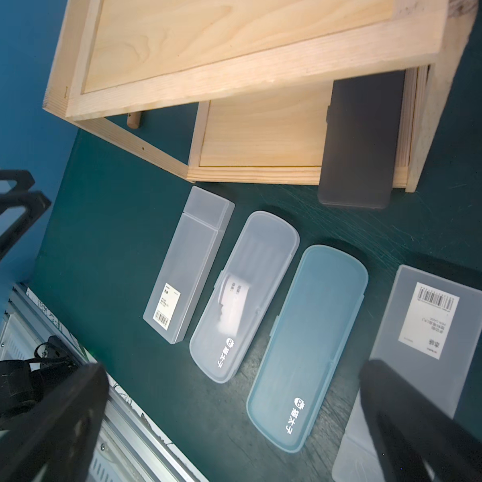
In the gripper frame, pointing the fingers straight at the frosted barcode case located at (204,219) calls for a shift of 3.6 cm to the left and 8.2 cm down.
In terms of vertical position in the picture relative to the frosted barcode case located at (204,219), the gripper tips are further down.
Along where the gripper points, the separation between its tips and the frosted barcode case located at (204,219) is 30.6 cm.
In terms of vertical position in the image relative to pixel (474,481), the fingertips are further up.
